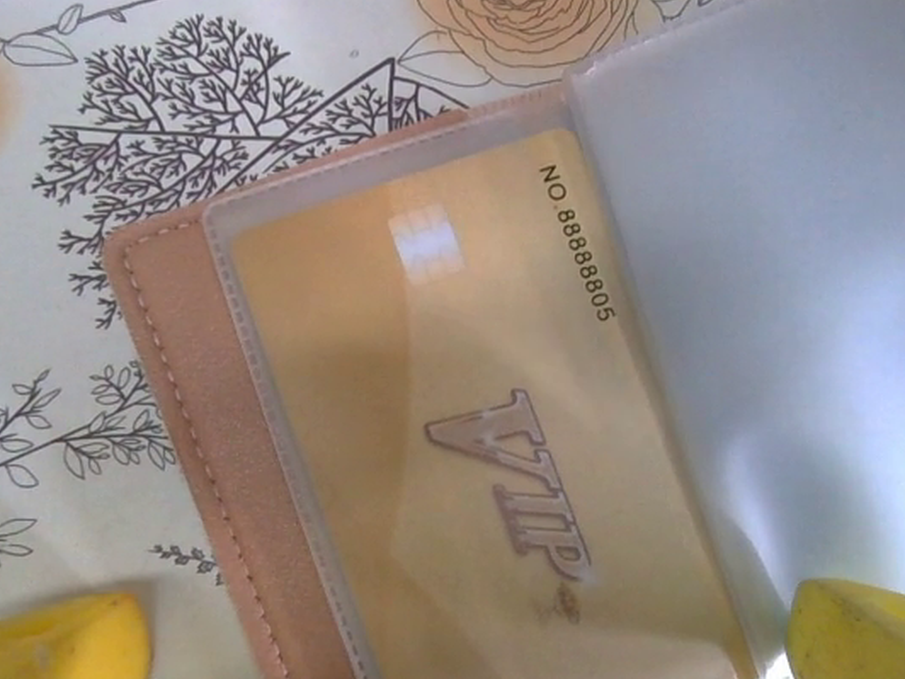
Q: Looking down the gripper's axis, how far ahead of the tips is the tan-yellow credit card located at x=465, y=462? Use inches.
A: about 0.4 inches
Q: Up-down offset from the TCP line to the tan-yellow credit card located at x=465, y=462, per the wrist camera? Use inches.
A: 0.8 inches up
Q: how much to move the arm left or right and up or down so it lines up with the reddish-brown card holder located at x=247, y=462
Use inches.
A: 1.3 inches left; 0.7 inches up
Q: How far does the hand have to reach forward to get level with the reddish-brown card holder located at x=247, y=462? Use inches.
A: about 0.5 inches
